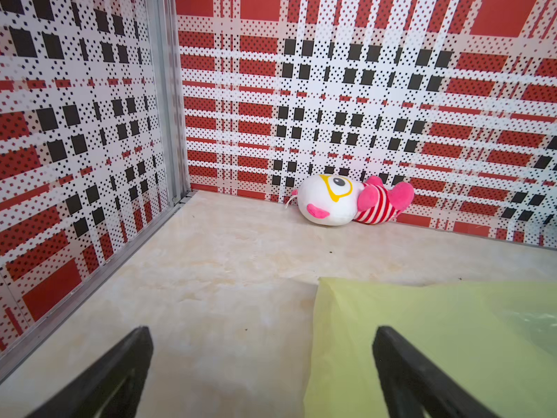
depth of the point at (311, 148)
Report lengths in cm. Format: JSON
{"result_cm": 49.0}
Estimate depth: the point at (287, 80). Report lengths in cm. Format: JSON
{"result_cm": 43.3}
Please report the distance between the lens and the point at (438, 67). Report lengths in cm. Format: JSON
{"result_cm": 40.5}
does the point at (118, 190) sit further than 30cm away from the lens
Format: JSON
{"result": true}
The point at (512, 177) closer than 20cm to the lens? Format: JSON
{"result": false}
